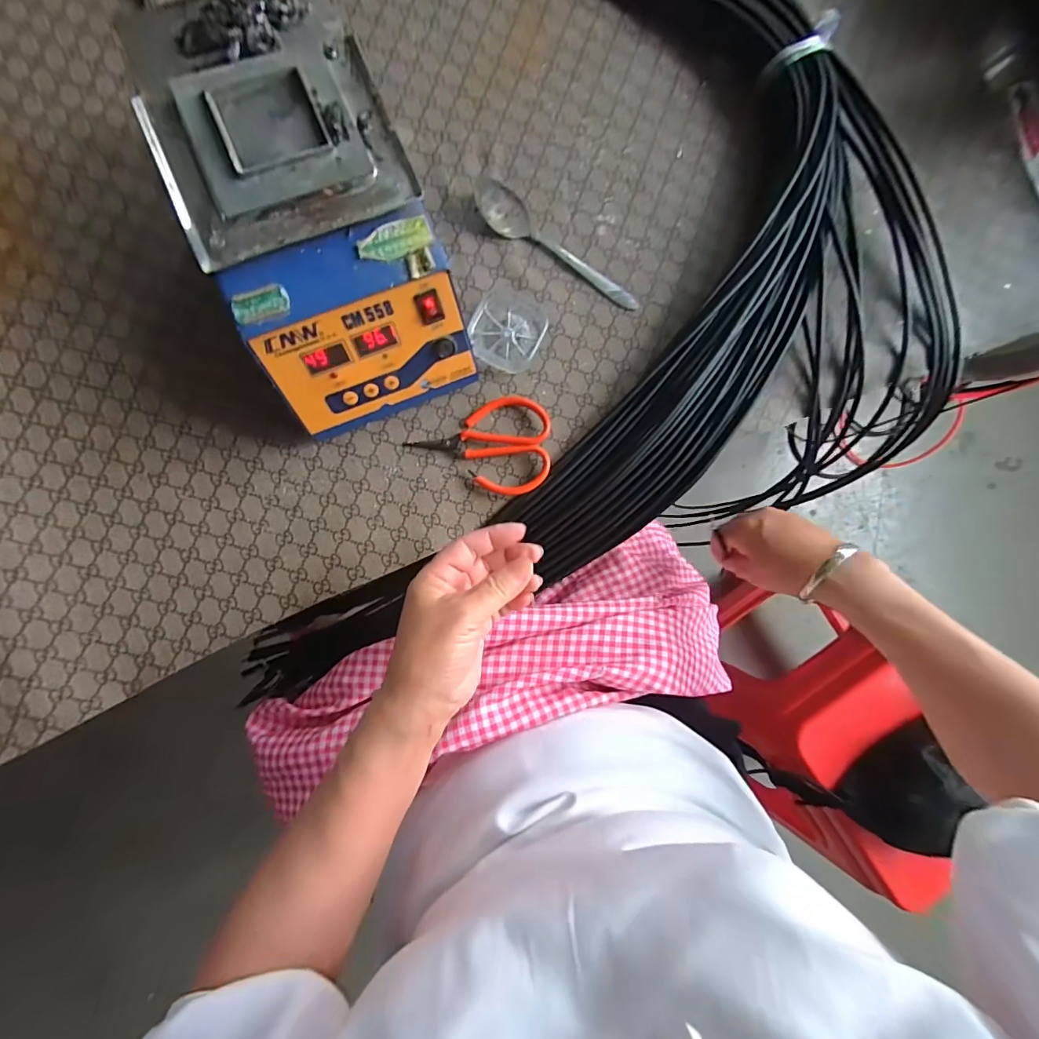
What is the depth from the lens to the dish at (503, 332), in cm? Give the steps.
Edges: (522, 295), (490, 369)
Physical size across the line of sight ~ 6.7 cm
Size in pixels = sqrt((522 - 490)**2 + (369 - 295)**2) = 81 px
Focal length ~ 450 px
Depth = focal length * physical size / size in pixels = 450 * 6.7 / 81 = 37.2 cm
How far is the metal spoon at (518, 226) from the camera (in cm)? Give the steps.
Edges: (477, 179), (626, 311)
Physical size across the line of sight ~ 16.8 cm
Size in pixels = sqrt((626 - 477)**2 + (311 - 179)**2) = 199 px
Depth = focal length * physical size / size in pixels = 450 * 16.8 / 199 = 38.0 cm
